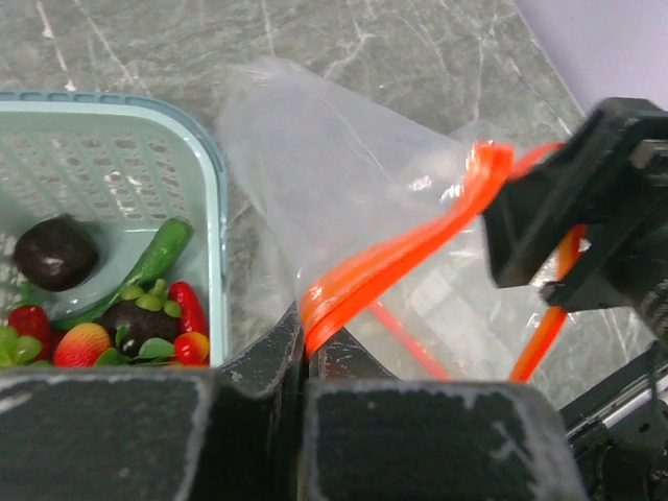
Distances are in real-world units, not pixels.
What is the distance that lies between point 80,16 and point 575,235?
0.543 meters

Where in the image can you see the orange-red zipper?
(397,256)

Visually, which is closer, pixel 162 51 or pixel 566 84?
pixel 162 51

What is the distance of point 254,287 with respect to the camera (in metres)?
0.414

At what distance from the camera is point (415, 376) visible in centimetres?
42.2

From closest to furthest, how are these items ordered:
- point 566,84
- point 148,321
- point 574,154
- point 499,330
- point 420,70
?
point 574,154, point 148,321, point 499,330, point 420,70, point 566,84

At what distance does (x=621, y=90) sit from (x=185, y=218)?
59.2 centimetres

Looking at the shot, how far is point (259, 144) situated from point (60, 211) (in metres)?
0.202

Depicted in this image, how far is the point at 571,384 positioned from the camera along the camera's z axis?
456 millimetres

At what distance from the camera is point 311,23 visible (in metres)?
0.515

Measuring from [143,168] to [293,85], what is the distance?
0.786ft

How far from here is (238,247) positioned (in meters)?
0.421

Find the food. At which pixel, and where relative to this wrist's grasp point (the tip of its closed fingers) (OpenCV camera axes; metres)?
[136, 324], offset (-0.155, 0.037, 0.169)

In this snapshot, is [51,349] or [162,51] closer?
[51,349]

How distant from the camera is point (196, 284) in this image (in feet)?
1.295

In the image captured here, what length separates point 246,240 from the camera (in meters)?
0.425

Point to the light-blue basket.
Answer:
[214, 188]

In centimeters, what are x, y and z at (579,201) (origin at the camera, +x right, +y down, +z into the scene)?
(9.6, -2.0, 15.8)

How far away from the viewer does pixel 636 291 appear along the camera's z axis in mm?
161

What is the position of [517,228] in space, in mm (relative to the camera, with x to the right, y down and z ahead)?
(89, -12, 197)
